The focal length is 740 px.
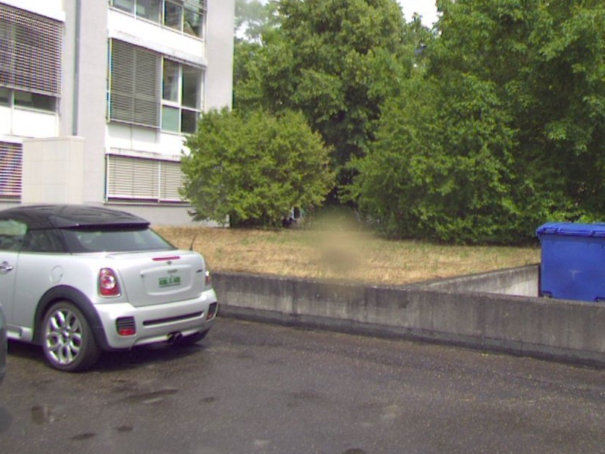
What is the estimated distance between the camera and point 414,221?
662 inches

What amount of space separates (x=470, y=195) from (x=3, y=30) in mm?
11324

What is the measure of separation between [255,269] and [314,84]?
23376 millimetres

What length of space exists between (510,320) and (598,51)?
936cm

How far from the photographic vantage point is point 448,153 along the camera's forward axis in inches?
617

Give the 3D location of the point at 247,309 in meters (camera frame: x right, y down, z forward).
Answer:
(-0.62, 0.91, 8.66)

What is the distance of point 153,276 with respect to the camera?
690 cm

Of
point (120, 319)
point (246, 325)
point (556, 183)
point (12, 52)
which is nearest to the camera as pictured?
point (120, 319)

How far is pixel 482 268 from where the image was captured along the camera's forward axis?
1047cm

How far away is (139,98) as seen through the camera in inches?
853

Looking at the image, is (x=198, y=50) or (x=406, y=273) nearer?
(x=406, y=273)

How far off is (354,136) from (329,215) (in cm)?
405

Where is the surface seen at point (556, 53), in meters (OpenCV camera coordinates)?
(5.02, -3.30, 14.25)

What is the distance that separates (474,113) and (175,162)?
10.3 meters

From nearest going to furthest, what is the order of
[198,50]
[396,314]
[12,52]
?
[396,314] → [12,52] → [198,50]

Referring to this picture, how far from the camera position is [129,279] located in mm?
6640

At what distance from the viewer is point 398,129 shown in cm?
1632

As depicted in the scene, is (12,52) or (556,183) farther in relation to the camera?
(12,52)

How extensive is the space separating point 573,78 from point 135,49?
1241 centimetres

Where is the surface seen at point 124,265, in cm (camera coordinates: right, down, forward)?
(-156, 32, 664)

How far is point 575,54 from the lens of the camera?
14.2m

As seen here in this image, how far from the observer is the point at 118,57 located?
907 inches

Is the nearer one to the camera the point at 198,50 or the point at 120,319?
the point at 120,319
